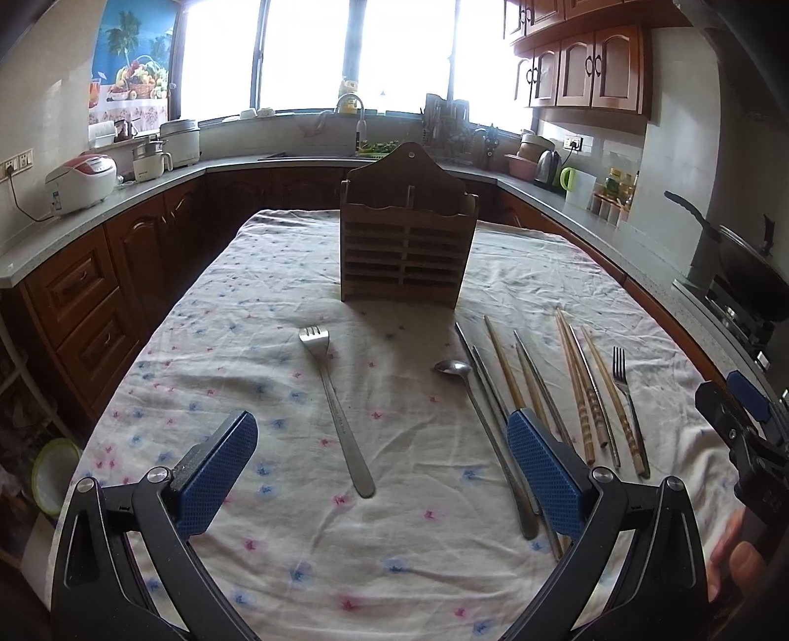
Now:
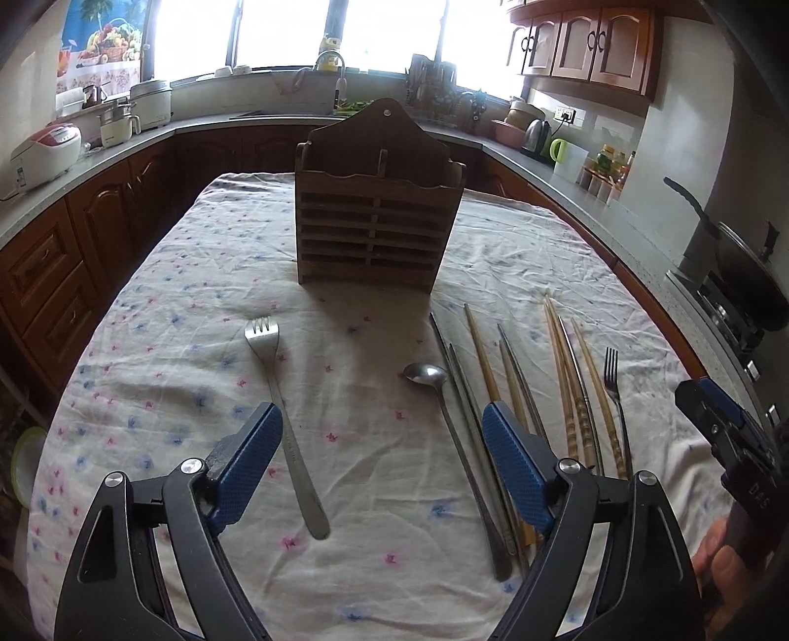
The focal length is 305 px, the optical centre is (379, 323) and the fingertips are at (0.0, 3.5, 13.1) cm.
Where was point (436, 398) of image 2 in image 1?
[464, 386]
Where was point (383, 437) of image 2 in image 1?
[420, 415]
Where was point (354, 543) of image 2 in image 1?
[396, 500]
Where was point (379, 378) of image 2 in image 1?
[414, 371]
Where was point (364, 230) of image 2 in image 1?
[397, 253]
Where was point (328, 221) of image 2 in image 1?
[367, 246]
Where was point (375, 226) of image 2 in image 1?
[406, 249]
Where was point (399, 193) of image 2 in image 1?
[425, 222]
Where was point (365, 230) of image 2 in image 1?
[398, 253]
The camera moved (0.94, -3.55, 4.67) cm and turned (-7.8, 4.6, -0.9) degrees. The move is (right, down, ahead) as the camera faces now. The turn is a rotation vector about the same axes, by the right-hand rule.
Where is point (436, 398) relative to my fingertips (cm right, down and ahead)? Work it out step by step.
Same point in image 1: (464, 386)
Lens distortion: small
Without the rotation = (464, 386) rotated by (7.8, -4.6, 0.9) degrees = (436, 344)
Parallax in y = 344 - 398 = -54 px
Pixels from centre = 344 - 323 = 21 px
Depth = (focal length * move down - pixels from centre * move ahead) / parallax = (305 * (-3.55) - 21 * 4.67) / (-54) = (-1082.75 - 98.07) / (-54) = -1180.82 / (-54) = 21.9 cm
Right of the camera: about 4.2 cm
Down from the camera: about 5.5 cm
From the fingertips = (right, down, depth) - fingertips = (4.2, 5.5, 21.9) - (0.0, 3.5, 13.1) = (4.2, 2.0, 8.8) cm
Between the fingers? no
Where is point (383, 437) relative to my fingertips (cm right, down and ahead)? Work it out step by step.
Same point in image 1: (420, 415)
Lens distortion: small
Without the rotation = (420, 415) rotated by (7.8, -4.6, 0.9) degrees = (393, 371)
Parallax in y = 371 - 437 = -66 px
Pixels from centre = 371 - 323 = 48 px
Depth = (focal length * move down - pixels from centre * move ahead) / parallax = (305 * (-3.55) - 48 * 4.67) / (-66) = (-1082.75 - 224.16) / (-66) = -1306.91 / (-66) = 19.8 cm
Right of the camera: about 0.3 cm
Down from the camera: about 7.7 cm
From the fingertips = (right, down, depth) - fingertips = (0.3, 7.7, 19.8) - (0.0, 3.5, 13.1) = (0.3, 4.2, 6.7) cm
Between the fingers? no
